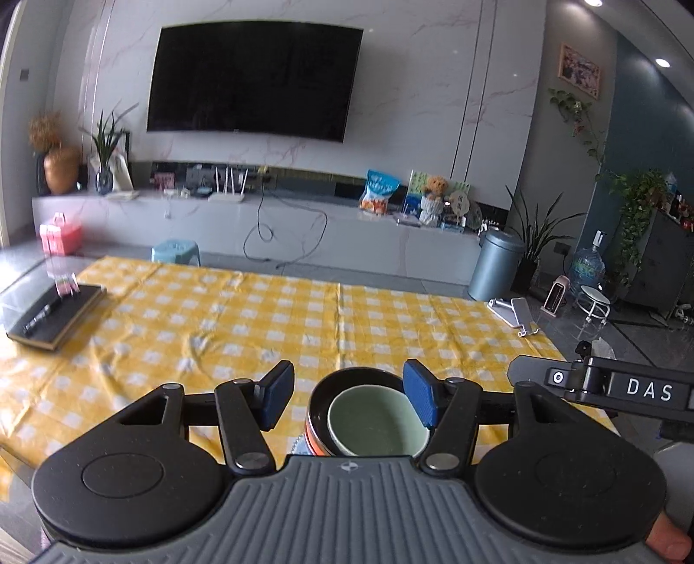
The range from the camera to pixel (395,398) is 0.30 m.
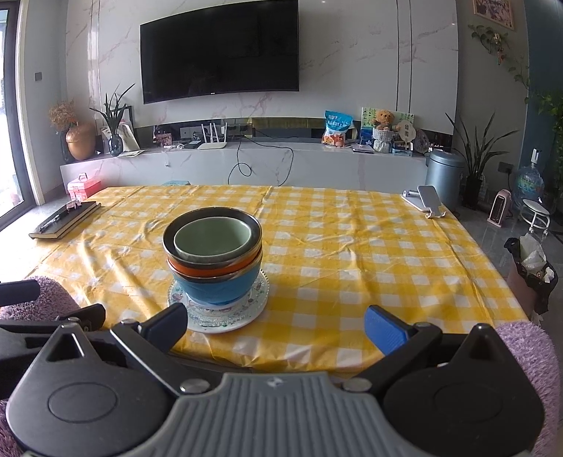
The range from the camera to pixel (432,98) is 1.56 m.
